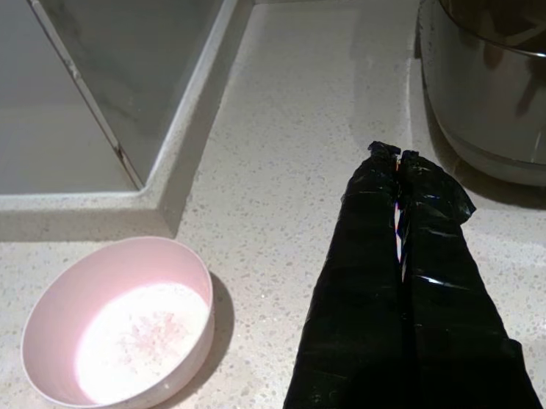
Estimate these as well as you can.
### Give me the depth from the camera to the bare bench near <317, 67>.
Roughly 54.8 centimeters.

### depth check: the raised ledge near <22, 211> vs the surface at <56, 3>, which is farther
The raised ledge near <22, 211>.

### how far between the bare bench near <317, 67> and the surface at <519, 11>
Roughly 31.0 centimeters.

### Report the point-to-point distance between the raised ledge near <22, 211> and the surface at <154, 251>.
Roughly 12.6 centimeters.

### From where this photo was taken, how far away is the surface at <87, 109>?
Roughly 34.2 centimeters.

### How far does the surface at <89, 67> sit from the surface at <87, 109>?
Roughly 2.7 centimeters.

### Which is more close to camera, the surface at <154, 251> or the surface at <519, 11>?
The surface at <519, 11>.

